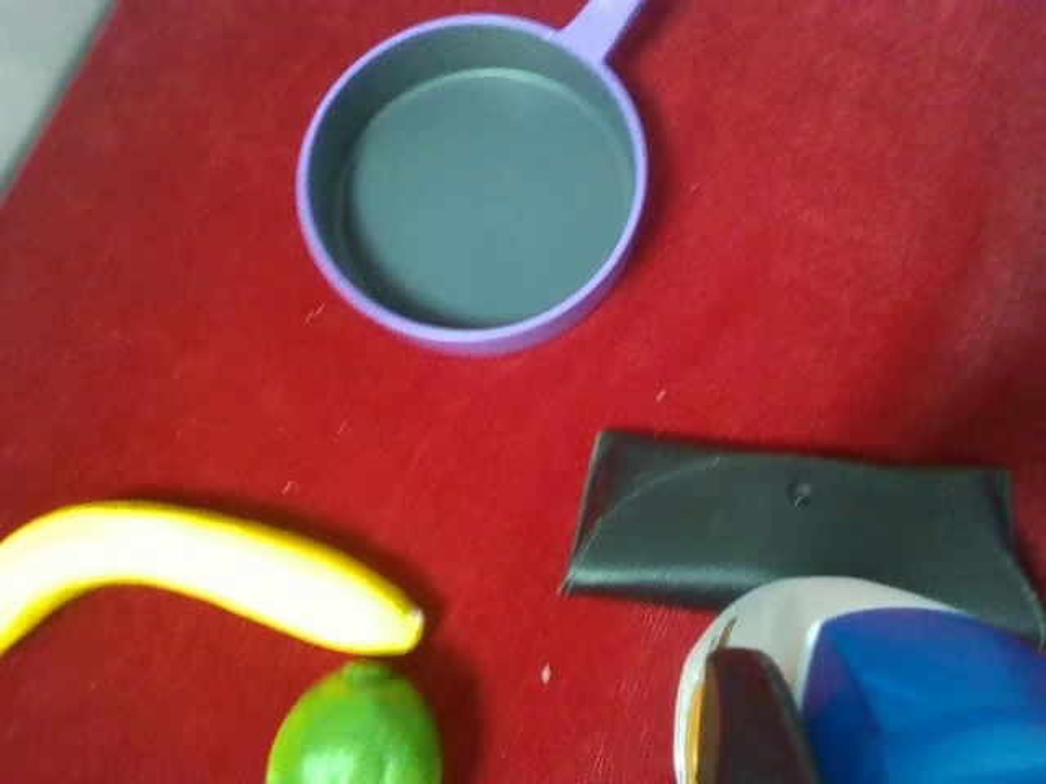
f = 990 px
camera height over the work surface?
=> The camera is at 0.402 meters.
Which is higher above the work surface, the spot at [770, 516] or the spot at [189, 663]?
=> It's the spot at [770, 516].
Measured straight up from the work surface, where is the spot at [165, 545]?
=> Its height is 0.035 meters.
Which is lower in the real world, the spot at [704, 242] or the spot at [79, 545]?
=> It's the spot at [704, 242].
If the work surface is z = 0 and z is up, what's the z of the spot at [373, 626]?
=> It's 0.030 meters up.
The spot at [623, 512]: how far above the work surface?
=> It's 0.035 meters up.
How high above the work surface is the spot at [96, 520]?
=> Its height is 0.034 meters.
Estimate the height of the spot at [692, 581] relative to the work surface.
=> It's 0.039 meters up.
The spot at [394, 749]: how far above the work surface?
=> Its height is 0.052 meters.
